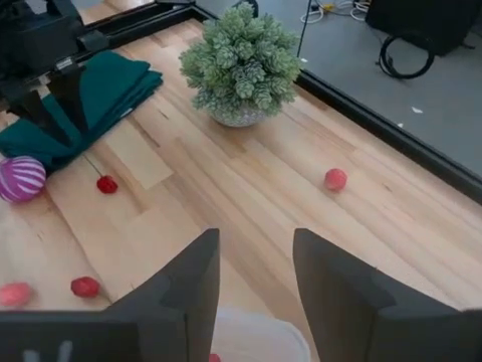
The Euclidean distance from the gripper fingertips to the small red berry near [84, 286] is 26cm.
